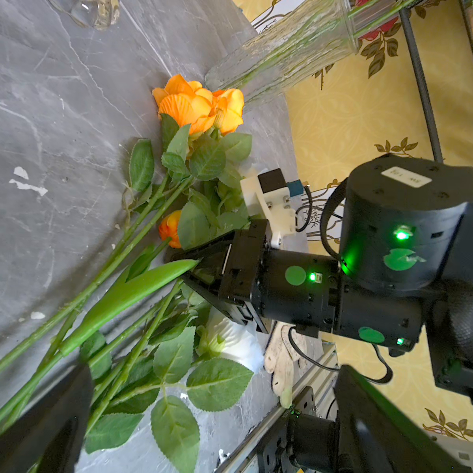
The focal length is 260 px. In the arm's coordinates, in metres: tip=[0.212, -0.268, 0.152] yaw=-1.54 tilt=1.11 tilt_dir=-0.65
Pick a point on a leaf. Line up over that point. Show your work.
Leaf: pixel (175, 429)
Spot straight below the gripper: (57, 352)
Offset right in the image ≈ 0.085 m
Offset up in the image ≈ -0.057 m
Image right, in the arm's axes = (cos(yaw), sin(yaw)) = (cos(-1.54), sin(-1.54)) = (0.031, -1.000)
Image up, in the arm's axes = (-sin(yaw), cos(yaw)) = (1.000, 0.031)
Move = offset right · image right + offset up · image up = 0.085 · (0.031, -1.000) + (-0.057) · (1.000, 0.031) = (-0.054, -0.087) m
New position = tip + move = (0.212, -0.268) + (-0.054, -0.087) = (0.158, -0.355) m
Length of the move = √((-0.054)² + (-0.087)²) = 0.102 m
Lined up to begin with (within 0.02 m)? 0.102 ≥ 0.02, so no
